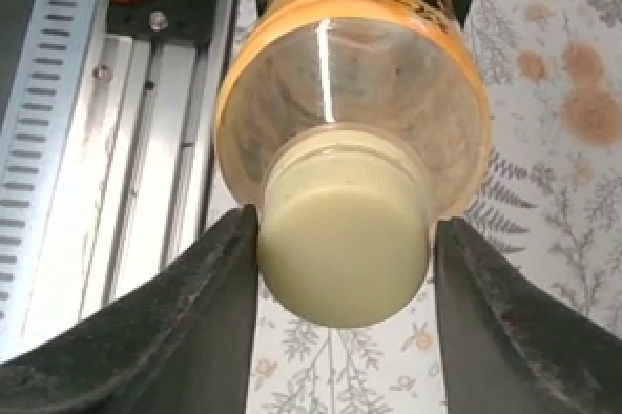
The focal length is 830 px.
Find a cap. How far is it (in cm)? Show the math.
Pixel: (343, 230)
Edges: (336, 327), (354, 128)
Apparent size = sqrt((354 - 336)^2 + (327 - 128)^2) = 200 px
Real size: about 3.6 cm
Depth = focal length * real size / apparent size = 830 * 3.6 / 200 = 14.9 cm
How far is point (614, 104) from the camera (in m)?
0.584
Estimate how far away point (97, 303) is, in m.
0.482
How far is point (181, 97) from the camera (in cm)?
54.3
